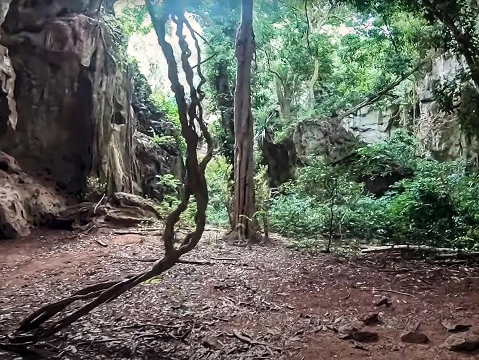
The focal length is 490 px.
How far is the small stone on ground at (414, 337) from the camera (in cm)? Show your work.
Endpoints: (400, 338), (428, 339)
Real size ≈ 25.8 cm
Apparent size = √((428 - 400)² + (339 - 338)²) = 28 px
Depth = focal length · real size / apparent size = 490 · 25.8 / 28 = 451.5 cm
